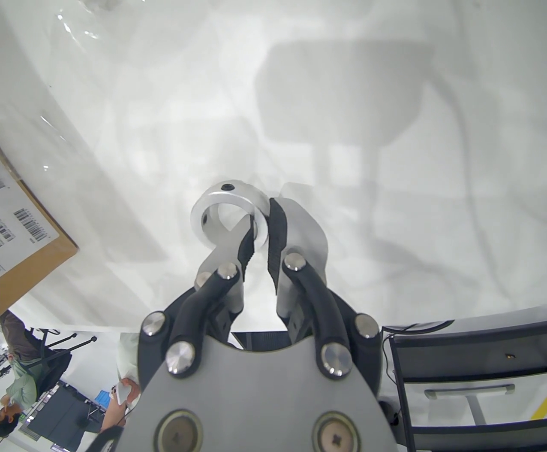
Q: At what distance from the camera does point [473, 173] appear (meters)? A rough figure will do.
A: 0.09 m
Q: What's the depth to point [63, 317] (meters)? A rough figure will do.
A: 0.35 m
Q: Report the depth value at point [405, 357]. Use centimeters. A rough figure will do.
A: 100 cm
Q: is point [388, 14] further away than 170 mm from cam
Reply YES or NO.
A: NO
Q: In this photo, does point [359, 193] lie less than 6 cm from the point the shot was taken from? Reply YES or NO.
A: NO
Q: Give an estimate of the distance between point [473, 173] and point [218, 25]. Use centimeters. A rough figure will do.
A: 14 cm
